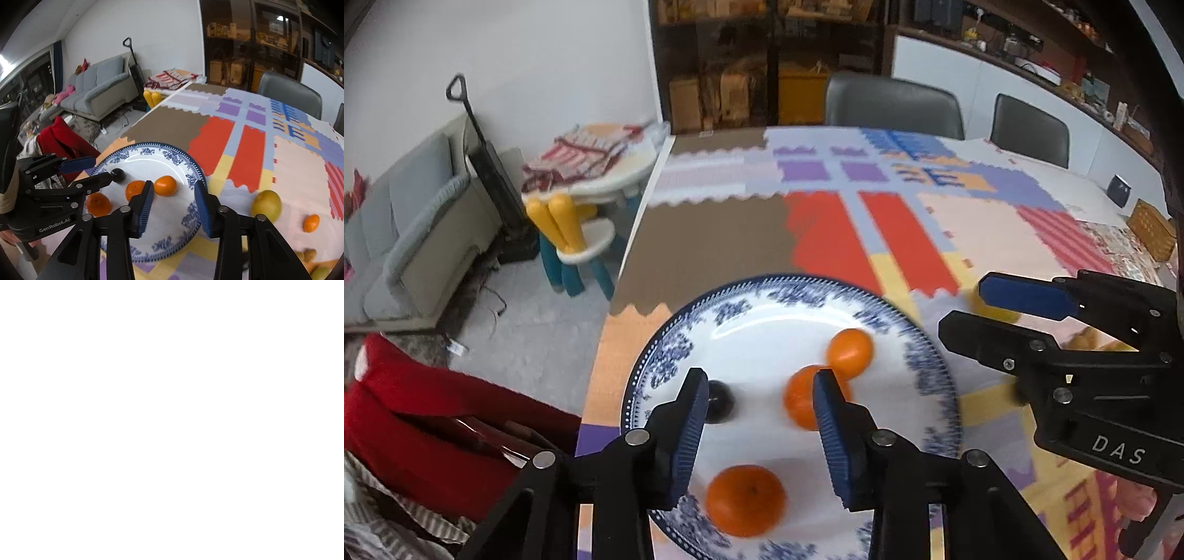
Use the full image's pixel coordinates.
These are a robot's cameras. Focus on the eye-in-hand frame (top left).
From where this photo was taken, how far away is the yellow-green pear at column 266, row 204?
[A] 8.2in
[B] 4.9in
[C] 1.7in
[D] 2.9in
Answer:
B
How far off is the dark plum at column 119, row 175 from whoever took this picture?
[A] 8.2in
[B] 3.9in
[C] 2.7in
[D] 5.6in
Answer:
A
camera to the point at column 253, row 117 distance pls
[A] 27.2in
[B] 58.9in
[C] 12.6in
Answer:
C
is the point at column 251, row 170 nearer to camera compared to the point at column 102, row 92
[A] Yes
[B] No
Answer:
A
